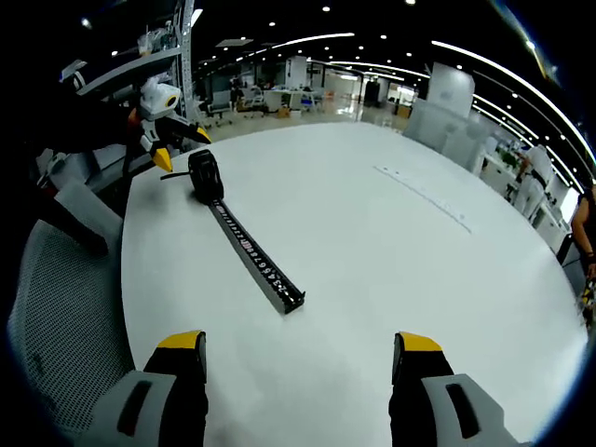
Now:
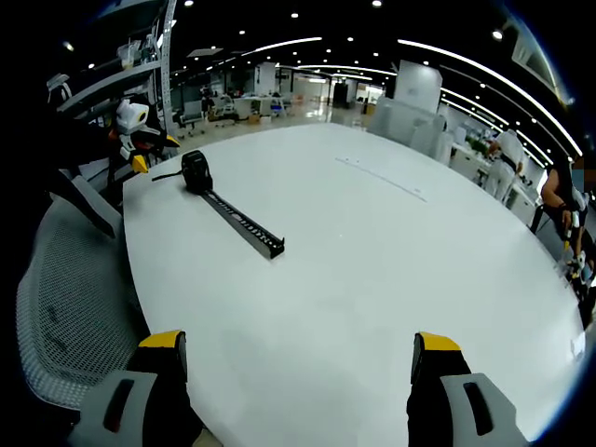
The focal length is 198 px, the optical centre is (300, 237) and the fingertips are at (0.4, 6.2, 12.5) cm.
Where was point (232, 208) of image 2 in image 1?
[242, 227]
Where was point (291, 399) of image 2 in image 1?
out of view
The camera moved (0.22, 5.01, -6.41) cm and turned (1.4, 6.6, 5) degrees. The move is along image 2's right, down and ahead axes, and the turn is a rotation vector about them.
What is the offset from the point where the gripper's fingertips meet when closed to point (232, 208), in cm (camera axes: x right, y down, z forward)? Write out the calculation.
Same point in image 1: (242, 227)
Lens distortion: small
Corrected for the turn = (242, 227) rotated by (-1.4, -6.6, -5) degrees = (216, 238)
Parallax in y = 238 - 208 = 30 px
Pixels from centre = 238 - 237 = 1 px
Depth = (focal length · move down - pixels from centre · move ahead) / parallax = (198 · 5.01 - 1 · (-6.41)) / 30 = (991.98 - (-6.41)) / 30 = 998.39 / 30 = 33.3 cm
Right of the camera ≈ -12.0 cm
Down from the camera ≈ -5.2 cm
Offset = (right, down, depth) - fingertips = (-12.0, -5.2, 33.3) - (0.4, 6.2, 12.5) = (-12.4, -11.4, 20.8) cm
Would the fingertips close on that exact spot? no
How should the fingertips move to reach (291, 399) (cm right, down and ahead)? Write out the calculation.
Same point in image 1: out of view, so can't triangulate
Depth ≈ 13.8 cm
Right of the camera ≈ -0.8 cm
Down from the camera ≈ 15.1 cm
Offset = (right, down, depth) - fingertips = (-0.8, 15.1, 13.8) - (0.4, 6.2, 12.5) = (-1.2, 8.9, 1.3) cm
Would the fingertips close on that exact spot? no
